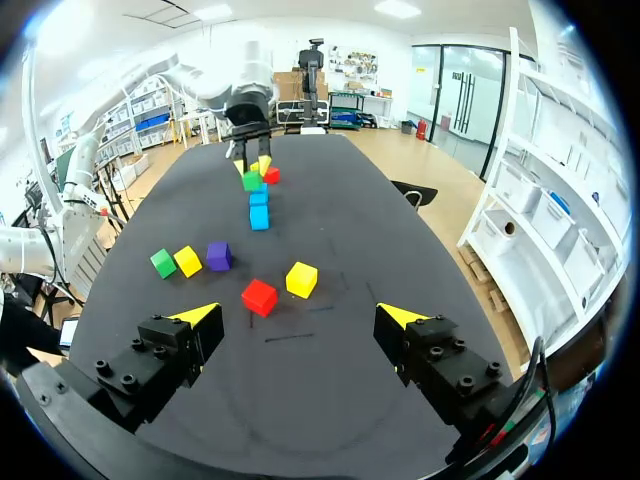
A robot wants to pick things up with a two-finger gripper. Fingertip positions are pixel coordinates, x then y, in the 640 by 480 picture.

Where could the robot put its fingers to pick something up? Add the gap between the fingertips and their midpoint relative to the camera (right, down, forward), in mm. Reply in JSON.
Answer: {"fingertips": [[176, 274], [205, 260]], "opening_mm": 53, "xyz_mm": [-178, 53, 289]}

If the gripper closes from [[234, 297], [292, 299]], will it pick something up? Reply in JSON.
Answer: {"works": true}

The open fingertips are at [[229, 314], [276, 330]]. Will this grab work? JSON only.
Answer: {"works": false, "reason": "misses"}

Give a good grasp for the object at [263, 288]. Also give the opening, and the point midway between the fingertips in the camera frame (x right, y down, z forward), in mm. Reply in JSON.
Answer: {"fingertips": [[239, 296], [284, 310]], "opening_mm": 63, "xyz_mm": [-57, 89, 251]}

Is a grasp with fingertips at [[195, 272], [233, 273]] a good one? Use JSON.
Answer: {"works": false, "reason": "slips"}

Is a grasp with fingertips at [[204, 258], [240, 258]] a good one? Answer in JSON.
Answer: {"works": true}

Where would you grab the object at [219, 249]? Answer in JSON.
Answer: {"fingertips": [[205, 261], [237, 259]]}

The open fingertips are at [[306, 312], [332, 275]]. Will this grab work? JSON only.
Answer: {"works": false, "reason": "slips"}

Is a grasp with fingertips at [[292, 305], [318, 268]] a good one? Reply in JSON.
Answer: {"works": true}

